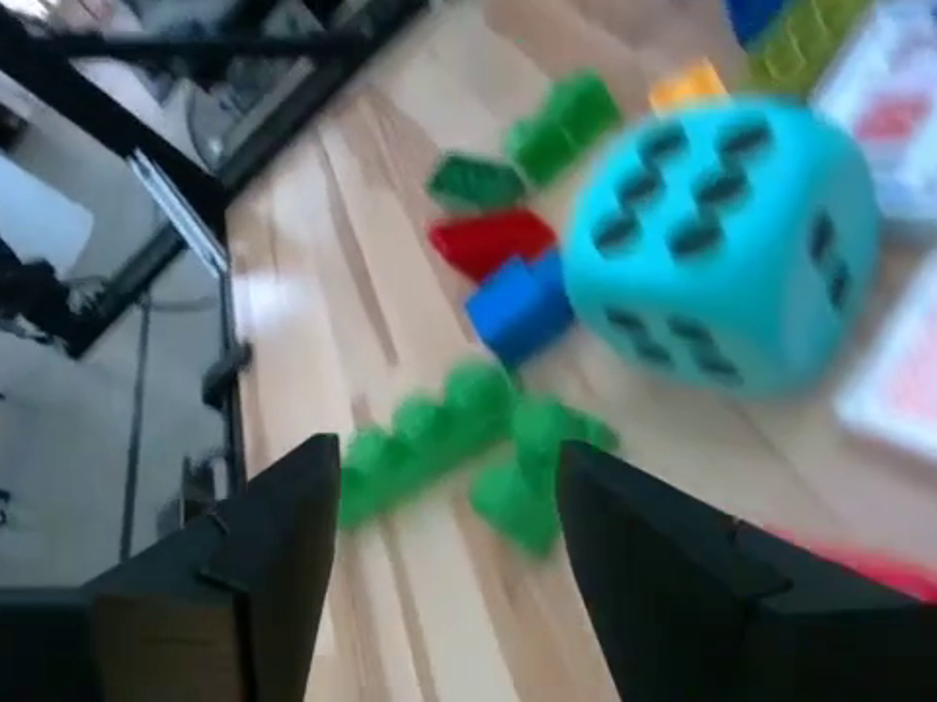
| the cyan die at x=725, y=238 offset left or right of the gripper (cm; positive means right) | 9 |
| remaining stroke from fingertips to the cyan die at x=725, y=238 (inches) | 4 |
